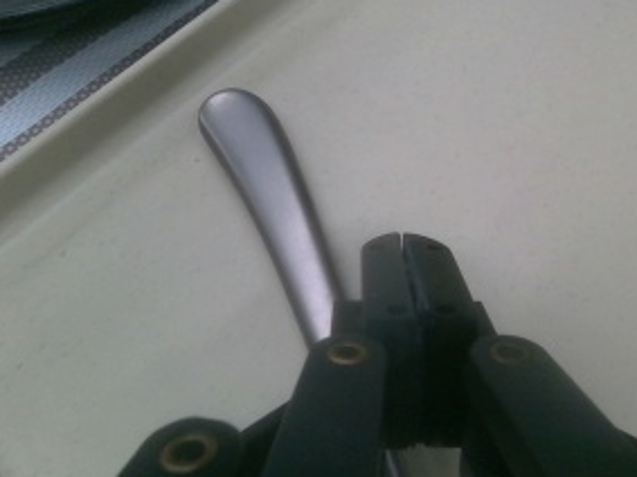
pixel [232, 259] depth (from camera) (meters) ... 0.12
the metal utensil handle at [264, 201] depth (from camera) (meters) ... 0.12
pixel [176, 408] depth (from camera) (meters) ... 0.11
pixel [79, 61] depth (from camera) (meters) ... 0.15
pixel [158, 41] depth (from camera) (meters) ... 0.15
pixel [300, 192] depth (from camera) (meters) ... 0.12
